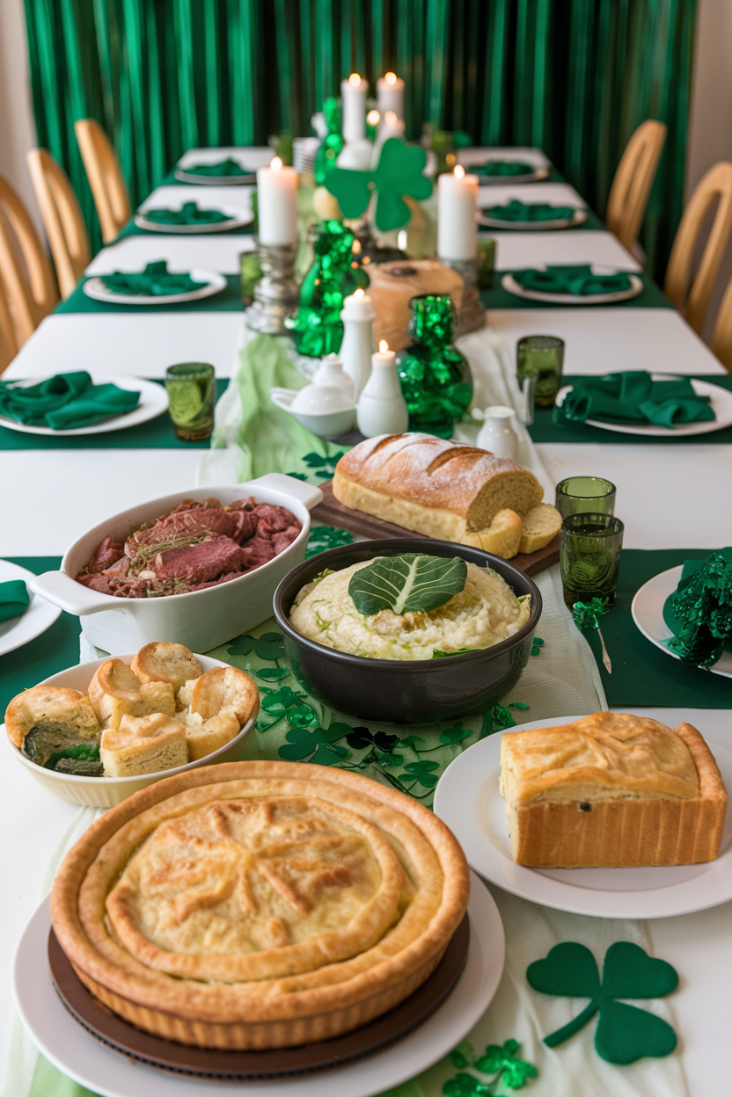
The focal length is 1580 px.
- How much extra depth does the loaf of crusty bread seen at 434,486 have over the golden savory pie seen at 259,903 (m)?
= 0.59
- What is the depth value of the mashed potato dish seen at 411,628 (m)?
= 1.39
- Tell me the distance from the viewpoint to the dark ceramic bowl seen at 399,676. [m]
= 1.32
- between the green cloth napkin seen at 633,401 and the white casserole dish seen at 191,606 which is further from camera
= green cloth napkin
